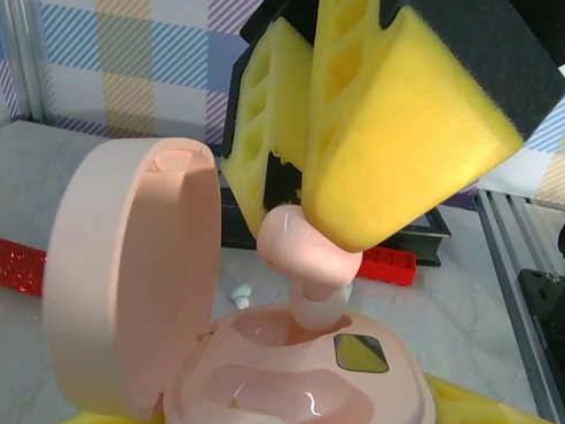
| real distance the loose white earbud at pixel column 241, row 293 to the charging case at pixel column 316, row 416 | 35.1 centimeters |
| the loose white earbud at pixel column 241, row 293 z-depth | 40.6 centimeters |
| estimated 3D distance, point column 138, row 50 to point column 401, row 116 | 71.0 centimeters |
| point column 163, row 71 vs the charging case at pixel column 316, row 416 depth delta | 65.0 centimeters |
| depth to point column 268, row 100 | 10.9 centimeters |
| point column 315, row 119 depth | 8.7 centimeters |
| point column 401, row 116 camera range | 7.6 centimeters |
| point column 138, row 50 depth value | 70.4 centimeters |
